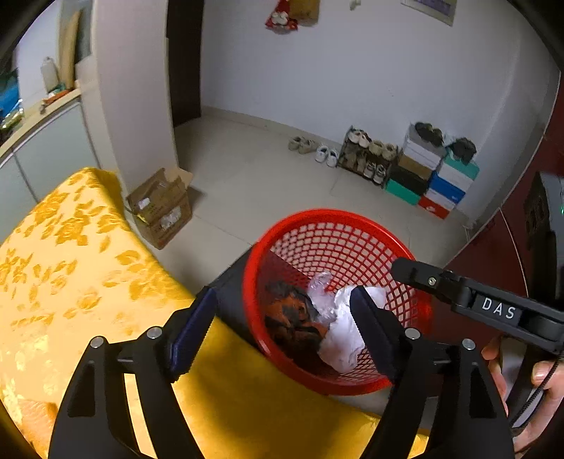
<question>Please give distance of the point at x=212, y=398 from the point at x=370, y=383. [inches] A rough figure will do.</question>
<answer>5 in</answer>
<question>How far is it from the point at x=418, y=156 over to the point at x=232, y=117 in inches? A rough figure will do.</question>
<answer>68 in</answer>
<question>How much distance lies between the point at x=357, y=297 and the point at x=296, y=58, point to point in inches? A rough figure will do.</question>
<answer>73 in</answer>
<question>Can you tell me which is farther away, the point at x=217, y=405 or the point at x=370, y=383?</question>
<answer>the point at x=370, y=383</answer>
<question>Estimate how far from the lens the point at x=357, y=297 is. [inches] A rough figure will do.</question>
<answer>4 in</answer>
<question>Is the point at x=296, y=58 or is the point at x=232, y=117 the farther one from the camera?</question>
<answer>the point at x=232, y=117</answer>
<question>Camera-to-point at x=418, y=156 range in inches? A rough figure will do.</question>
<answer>48 in</answer>
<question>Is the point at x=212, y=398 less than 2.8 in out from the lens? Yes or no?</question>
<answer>no</answer>
